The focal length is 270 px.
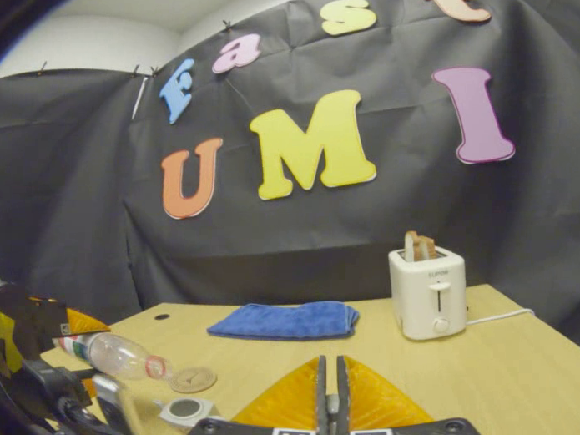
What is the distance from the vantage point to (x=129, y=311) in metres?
1.106

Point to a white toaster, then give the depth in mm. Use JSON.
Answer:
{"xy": [428, 291], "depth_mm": 408}

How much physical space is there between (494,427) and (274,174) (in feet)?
2.782

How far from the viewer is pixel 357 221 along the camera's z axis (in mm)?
717

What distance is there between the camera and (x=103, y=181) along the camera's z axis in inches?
42.25

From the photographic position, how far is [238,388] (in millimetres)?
368

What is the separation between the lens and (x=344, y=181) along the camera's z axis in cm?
73.4

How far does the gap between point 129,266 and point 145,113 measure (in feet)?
2.961

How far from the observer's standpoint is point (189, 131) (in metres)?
1.069

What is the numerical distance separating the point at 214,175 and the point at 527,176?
0.987m

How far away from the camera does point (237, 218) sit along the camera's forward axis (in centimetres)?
90.5

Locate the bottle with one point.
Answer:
(120, 356)

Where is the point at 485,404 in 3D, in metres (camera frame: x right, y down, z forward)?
(0.233, 0.251, 0.193)

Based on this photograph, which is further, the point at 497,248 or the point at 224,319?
the point at 224,319

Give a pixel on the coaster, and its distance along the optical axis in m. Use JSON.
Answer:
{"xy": [192, 381], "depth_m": 0.396}

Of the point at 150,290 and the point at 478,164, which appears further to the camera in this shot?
the point at 150,290

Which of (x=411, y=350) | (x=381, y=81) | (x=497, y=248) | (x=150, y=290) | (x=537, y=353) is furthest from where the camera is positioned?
(x=150, y=290)

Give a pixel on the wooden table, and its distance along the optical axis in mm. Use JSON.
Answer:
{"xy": [532, 383], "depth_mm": 186}

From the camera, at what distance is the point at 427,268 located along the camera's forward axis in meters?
0.414

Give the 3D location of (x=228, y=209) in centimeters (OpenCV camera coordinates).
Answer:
(-21.1, -3.8, 92.7)

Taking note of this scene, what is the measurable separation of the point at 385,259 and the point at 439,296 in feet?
0.972

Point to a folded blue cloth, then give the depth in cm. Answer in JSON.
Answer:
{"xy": [286, 321], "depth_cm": 62.7}
